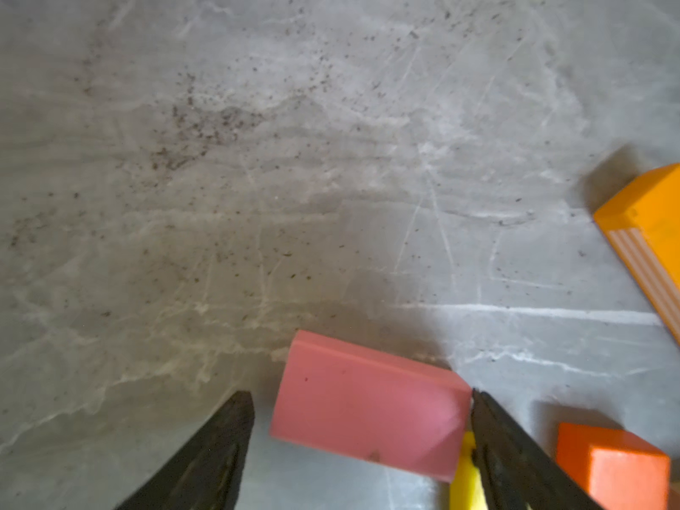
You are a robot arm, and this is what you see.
<question>Quick sanity check: the pink bar at <364, 415> more than 6cm out from the camera? Reply YES or NO.</question>
<answer>YES</answer>
<question>Quick sanity check: point <276, 376> more than 7cm out from the camera? Reply YES or NO.</question>
<answer>YES</answer>
<question>Quick sanity check: point <89, 175> more than 20cm out from the camera? Reply YES or NO.</question>
<answer>NO</answer>
<question>Quick sanity check: point <37, 88> more than 20cm out from the camera? Reply YES or NO.</question>
<answer>NO</answer>
<question>Quick sanity check: point <389, 55> more than 5cm out from the camera? Reply YES or NO.</question>
<answer>YES</answer>
<question>Quick sanity check: point <354, 88> more than 8cm out from the camera? Reply YES or NO.</question>
<answer>YES</answer>
